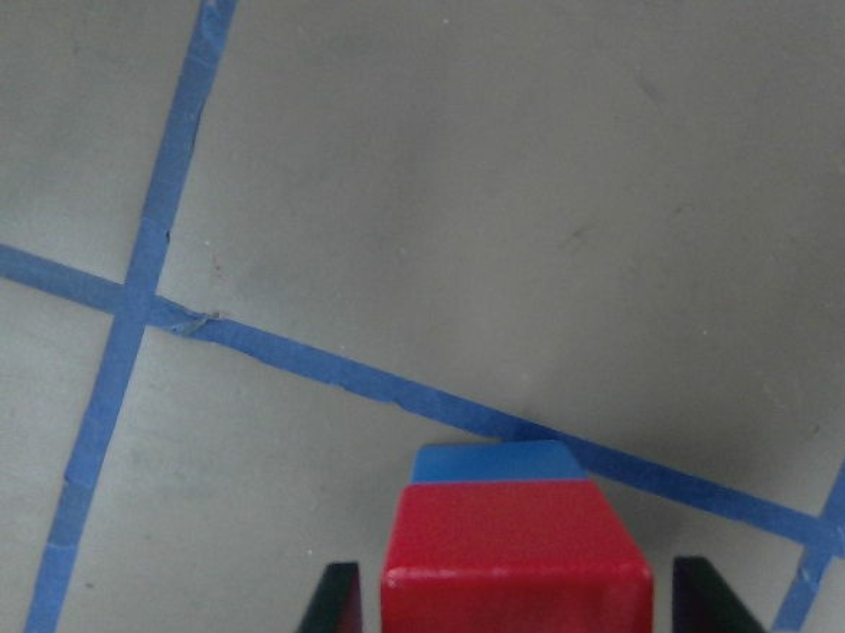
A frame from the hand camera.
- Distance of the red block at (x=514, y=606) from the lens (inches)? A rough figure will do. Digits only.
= 5
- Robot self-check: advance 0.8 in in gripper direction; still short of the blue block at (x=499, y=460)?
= Yes.
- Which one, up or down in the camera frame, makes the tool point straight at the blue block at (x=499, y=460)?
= up
